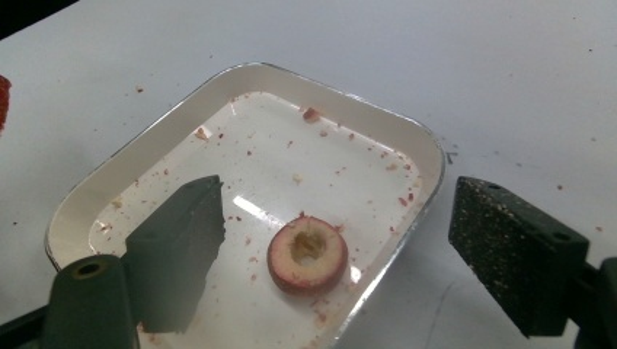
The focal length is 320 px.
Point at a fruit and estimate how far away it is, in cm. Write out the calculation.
Position in the image: (307, 249)
Edges: (307, 215), (307, 295)
Apparent span = 295 - 215 = 80 px
True span ~ 3.0 cm
Distance from the camera = focal length * true span / apparent span = 320 * 3.0 / 80 = 12.0 cm
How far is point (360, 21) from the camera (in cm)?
23.7
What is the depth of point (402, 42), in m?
0.21
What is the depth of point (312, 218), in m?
0.12
